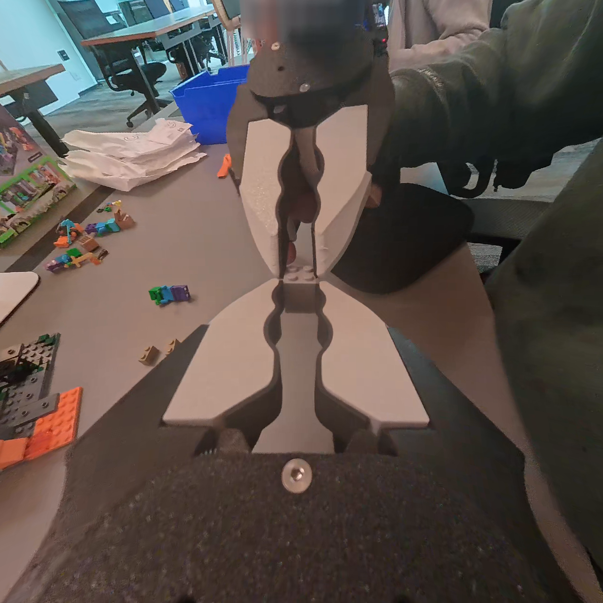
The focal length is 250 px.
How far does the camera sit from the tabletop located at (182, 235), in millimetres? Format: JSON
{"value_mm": 361}
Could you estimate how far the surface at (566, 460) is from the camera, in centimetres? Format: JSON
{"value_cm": 14.3}
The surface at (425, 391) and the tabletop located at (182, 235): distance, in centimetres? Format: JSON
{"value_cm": 37.5}
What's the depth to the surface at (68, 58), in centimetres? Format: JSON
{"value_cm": 417.3}
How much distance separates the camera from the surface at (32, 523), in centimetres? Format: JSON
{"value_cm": 17.4}
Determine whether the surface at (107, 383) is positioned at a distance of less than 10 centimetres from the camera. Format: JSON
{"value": false}
